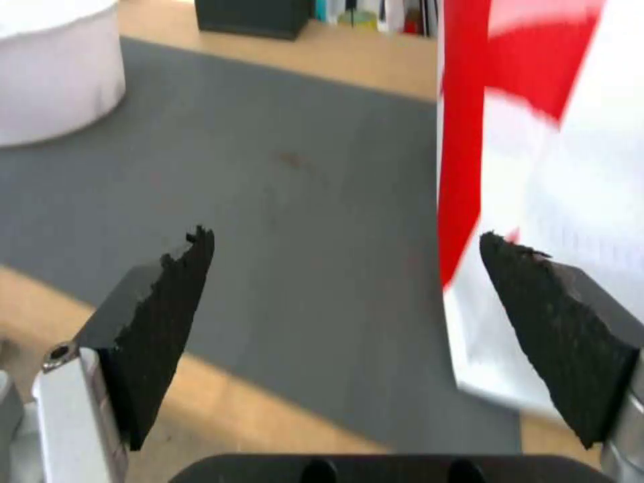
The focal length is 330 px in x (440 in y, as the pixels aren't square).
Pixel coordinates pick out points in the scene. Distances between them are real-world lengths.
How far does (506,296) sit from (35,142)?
50.9 cm

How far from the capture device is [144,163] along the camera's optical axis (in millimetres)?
370

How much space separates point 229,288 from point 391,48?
1.669 feet

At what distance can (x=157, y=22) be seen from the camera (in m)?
0.686

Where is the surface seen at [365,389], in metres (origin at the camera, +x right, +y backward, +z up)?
(0.029, -0.219, -0.073)

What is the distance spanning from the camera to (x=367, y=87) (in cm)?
50.3

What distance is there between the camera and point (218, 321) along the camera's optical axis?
0.813ft

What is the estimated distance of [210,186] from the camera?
0.346m

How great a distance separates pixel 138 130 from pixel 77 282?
0.659 feet

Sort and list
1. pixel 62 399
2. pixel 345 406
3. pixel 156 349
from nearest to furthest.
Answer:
pixel 62 399 → pixel 156 349 → pixel 345 406

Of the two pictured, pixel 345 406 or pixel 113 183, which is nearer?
pixel 345 406

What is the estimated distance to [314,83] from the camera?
50.9cm

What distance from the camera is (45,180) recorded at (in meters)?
0.349

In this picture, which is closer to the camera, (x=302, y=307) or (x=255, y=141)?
(x=302, y=307)

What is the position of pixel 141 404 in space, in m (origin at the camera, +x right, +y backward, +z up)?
(-0.043, -0.078, -0.029)

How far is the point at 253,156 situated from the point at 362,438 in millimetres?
266

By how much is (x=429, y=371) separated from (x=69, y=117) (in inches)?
17.02

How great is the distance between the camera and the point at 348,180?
357mm

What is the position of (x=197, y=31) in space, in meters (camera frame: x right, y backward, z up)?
(-0.251, -0.655, 0.321)

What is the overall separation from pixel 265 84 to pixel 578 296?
48.6 centimetres

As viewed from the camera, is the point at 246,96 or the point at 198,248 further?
the point at 246,96

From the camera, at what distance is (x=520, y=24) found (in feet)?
0.453

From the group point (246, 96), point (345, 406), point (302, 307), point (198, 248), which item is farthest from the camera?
point (246, 96)
